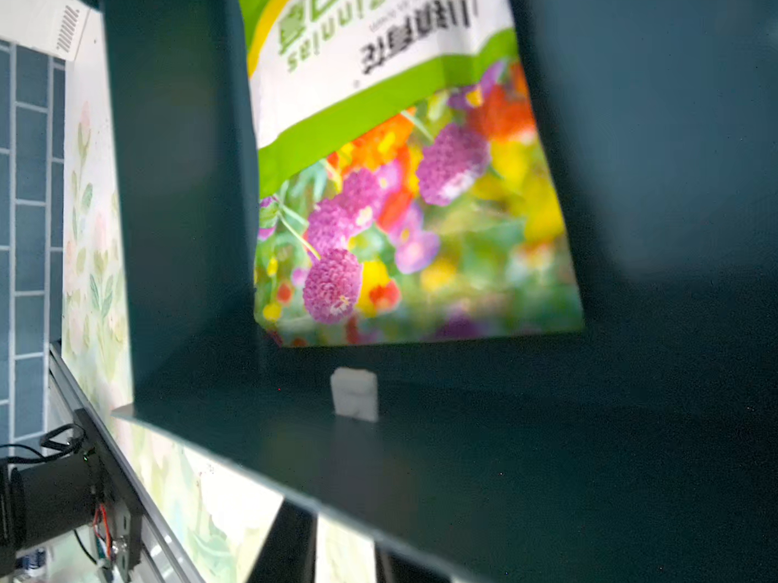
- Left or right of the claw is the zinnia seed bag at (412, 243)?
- Should be right.
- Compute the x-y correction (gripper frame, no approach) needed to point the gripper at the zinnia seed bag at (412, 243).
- It's 21 mm right and 49 mm up in the gripper's frame.
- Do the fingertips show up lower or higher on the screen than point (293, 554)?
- In the image, the fingertips appear higher than point (293, 554).
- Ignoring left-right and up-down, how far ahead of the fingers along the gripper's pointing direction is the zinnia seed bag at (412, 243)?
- About 32 mm.
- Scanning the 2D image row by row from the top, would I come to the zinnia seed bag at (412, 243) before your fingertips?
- Yes.
